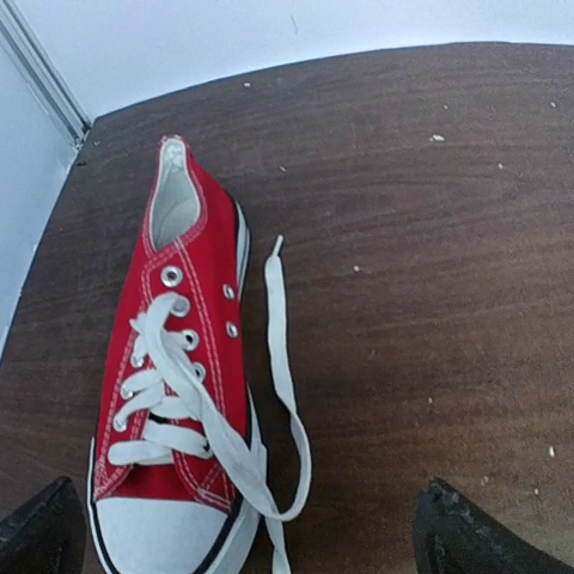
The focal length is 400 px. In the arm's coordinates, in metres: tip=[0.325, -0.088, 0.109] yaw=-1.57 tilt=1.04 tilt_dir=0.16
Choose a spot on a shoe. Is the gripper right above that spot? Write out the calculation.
Shoe: at (179, 496)
Where the gripper would land: (292, 519)
Gap right in the image ≈ -0.045 m
Gap up in the image ≈ 0.009 m
Image right, in the arm's axes = (cos(yaw), sin(yaw)) = (cos(-1.57), sin(-1.57)) = (0.001, -1.000)
Image up, in the arm's axes = (-sin(yaw), cos(yaw)) = (1.000, 0.001)
Move = gap right × image right + gap up × image up = -0.045 × (0.001, -1.000) + 0.009 × (1.000, 0.001) = (0.009, 0.045) m
Target = tip + move = (0.325, -0.088) + (0.009, 0.045) = (0.334, -0.043) m
Length of the move = √(0.009² + 0.045²) = 0.046 m
Lined up (within 0.02 m)? 0.046 ≥ 0.02, so no
